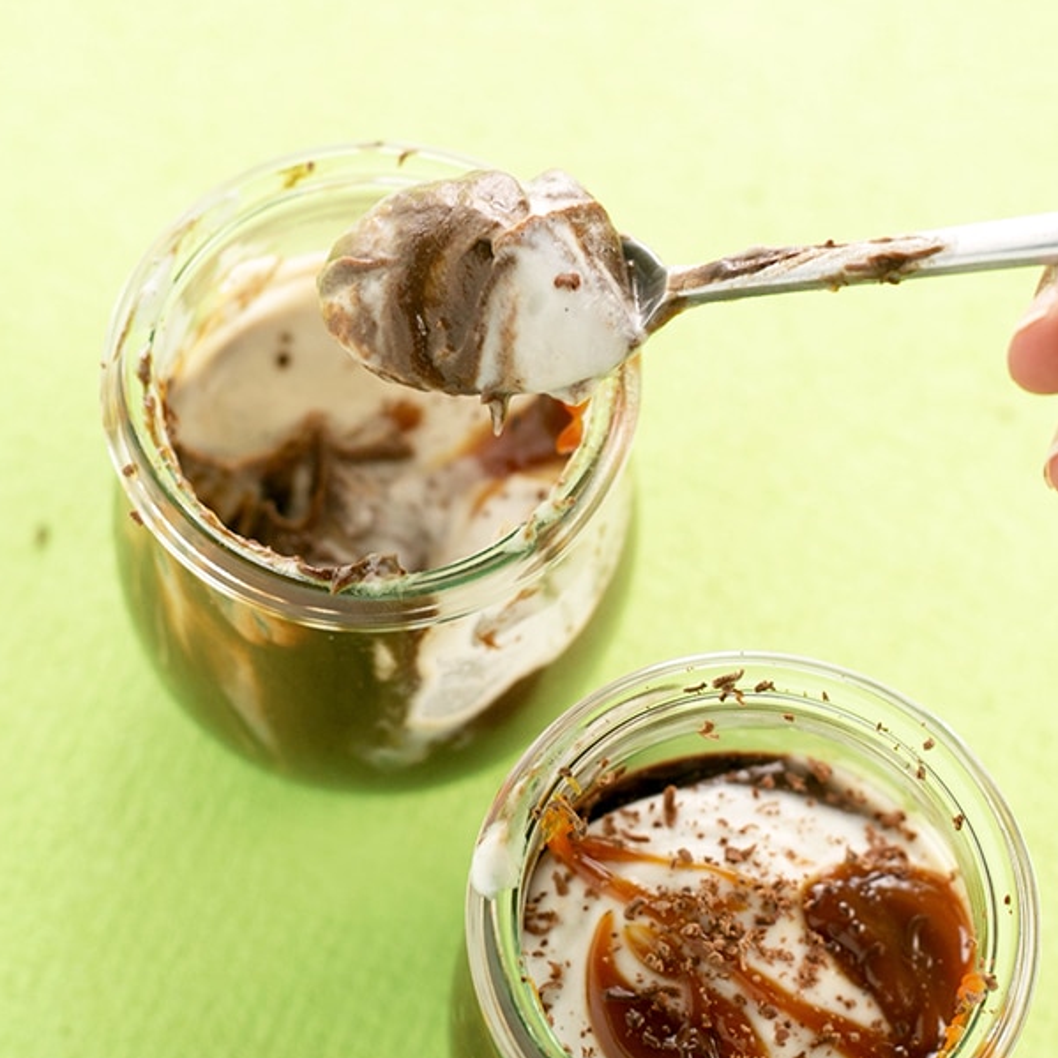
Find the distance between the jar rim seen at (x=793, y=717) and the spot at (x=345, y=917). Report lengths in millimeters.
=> 83
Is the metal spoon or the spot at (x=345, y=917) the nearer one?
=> metal spoon
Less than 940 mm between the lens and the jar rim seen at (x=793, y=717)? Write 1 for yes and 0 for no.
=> 1
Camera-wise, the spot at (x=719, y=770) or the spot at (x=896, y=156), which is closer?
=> spot at (x=719, y=770)
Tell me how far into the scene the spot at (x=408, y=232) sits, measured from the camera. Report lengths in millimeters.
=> 386
